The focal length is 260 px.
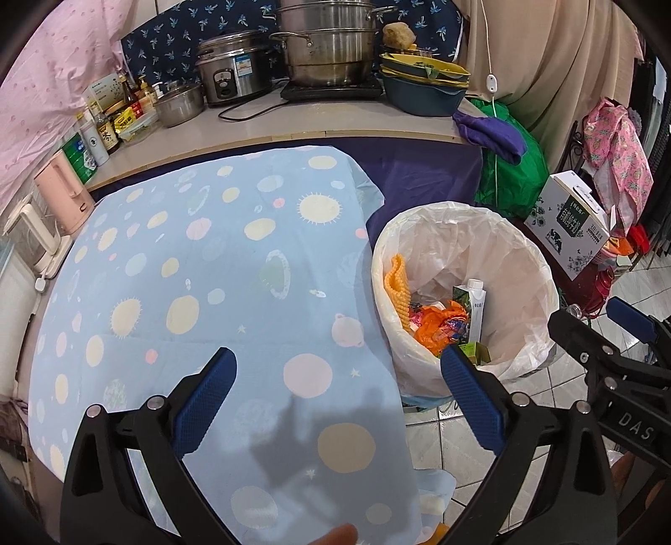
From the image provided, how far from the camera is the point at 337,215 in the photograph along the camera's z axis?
0.374m

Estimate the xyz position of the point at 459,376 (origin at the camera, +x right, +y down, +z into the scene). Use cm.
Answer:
(4.9, 4.2, 8.9)

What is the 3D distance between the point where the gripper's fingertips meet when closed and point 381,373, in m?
0.141

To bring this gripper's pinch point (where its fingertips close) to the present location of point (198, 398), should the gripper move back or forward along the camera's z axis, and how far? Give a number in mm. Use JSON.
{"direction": "back", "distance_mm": 58}

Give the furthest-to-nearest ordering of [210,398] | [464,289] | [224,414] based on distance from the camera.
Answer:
[464,289] > [224,414] > [210,398]

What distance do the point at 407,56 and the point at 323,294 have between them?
27.81 inches

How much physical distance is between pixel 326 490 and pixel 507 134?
0.710 metres

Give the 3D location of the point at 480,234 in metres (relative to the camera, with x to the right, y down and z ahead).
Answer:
(0.219, -0.056, 0.346)

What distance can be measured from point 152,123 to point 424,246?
96.0cm

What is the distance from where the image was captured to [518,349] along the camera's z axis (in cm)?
23.2

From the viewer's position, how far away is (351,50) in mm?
493

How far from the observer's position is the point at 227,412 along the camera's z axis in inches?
8.46

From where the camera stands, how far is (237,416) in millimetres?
213

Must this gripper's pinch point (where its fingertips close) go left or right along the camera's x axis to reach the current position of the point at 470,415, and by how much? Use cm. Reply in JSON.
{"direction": "right", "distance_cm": 5.0}

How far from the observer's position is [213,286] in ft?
0.992

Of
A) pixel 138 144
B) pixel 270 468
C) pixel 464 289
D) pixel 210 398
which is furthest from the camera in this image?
pixel 138 144

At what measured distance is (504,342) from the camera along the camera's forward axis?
30.1 centimetres

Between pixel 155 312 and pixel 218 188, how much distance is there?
251 millimetres

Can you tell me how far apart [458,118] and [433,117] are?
7.0 cm

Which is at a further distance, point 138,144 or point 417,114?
point 138,144

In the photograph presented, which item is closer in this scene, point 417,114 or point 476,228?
point 476,228

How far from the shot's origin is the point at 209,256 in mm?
332

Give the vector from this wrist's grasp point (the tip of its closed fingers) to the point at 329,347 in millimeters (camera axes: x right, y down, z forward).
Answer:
(-7, 44, 130)

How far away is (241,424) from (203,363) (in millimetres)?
81

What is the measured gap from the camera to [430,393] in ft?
0.885

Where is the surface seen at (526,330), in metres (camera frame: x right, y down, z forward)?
(0.235, 0.072, 0.249)

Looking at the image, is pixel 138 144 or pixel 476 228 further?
pixel 138 144
